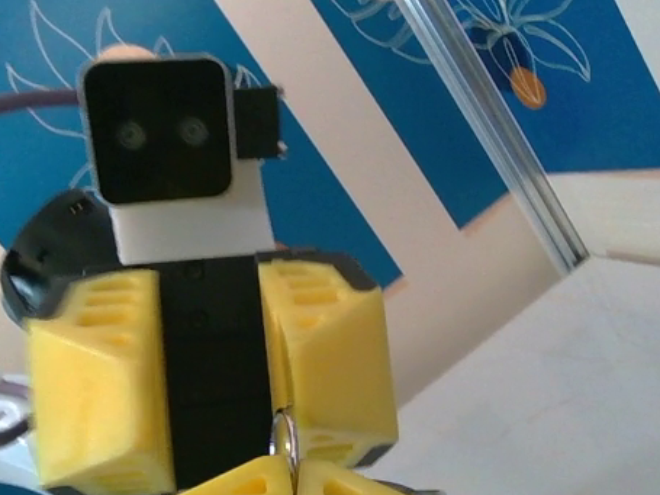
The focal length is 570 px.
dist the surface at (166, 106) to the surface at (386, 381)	4.2 inches
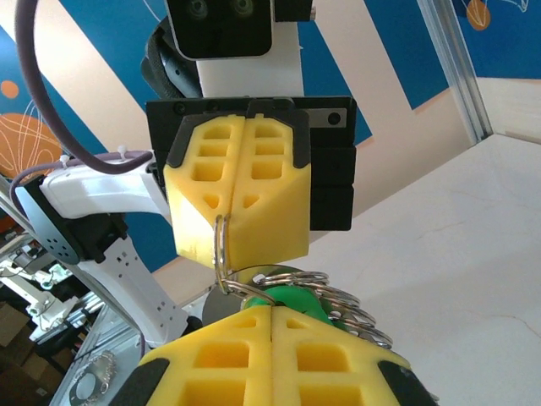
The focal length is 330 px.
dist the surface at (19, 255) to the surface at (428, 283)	41.5 inches
